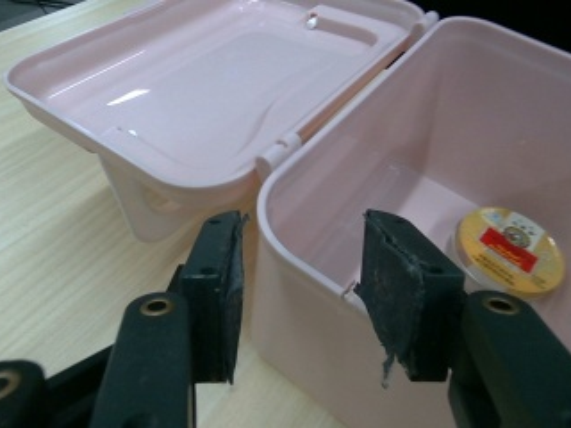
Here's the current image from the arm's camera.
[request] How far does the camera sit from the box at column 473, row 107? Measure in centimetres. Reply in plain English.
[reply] Around 27.3 cm.
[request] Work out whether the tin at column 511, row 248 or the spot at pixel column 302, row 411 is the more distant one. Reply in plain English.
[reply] The tin at column 511, row 248 is further away.
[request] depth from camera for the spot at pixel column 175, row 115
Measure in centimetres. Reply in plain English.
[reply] Maybe 21.1 cm.
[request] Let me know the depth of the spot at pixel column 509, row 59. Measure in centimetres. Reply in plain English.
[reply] I'd say 24.4 cm.
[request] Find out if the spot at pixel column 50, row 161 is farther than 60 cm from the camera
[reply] no
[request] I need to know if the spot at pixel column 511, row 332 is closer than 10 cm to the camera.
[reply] yes
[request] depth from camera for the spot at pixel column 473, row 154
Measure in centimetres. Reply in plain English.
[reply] The camera is 29.2 cm from the spot at pixel column 473, row 154.
